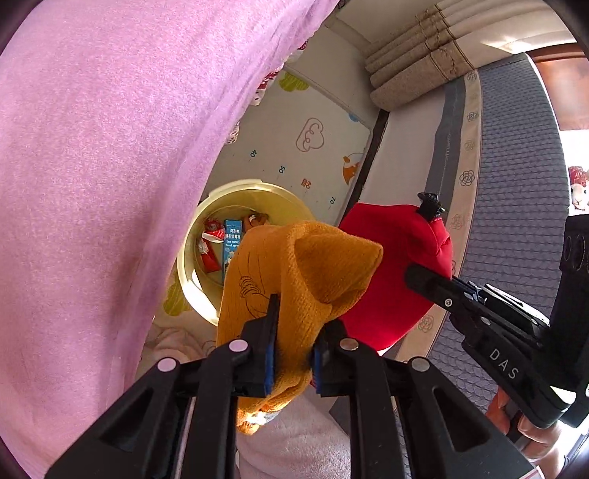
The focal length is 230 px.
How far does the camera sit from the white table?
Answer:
not visible
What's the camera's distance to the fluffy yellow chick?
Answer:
not in view
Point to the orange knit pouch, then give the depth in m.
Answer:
<292, 278>, 0.093 m
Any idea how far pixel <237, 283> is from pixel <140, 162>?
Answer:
0.120 m
